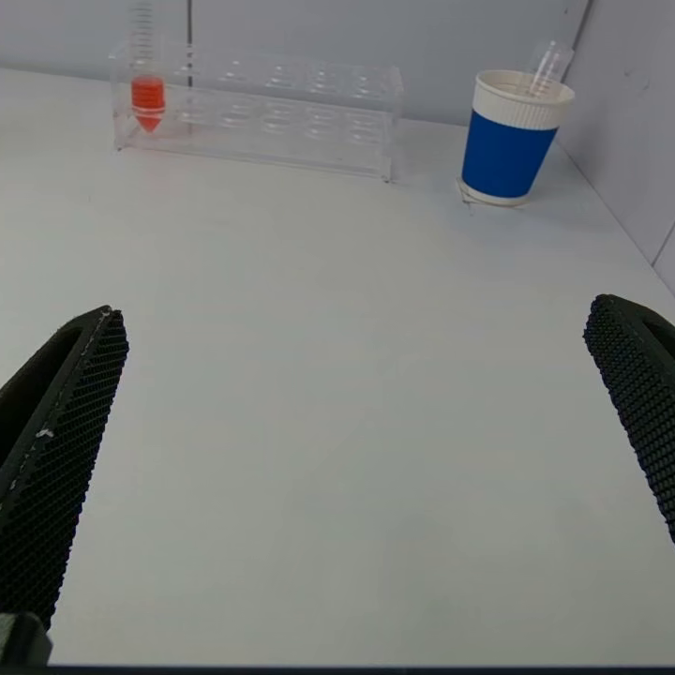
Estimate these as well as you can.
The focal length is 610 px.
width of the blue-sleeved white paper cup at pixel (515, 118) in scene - 0.06 metres
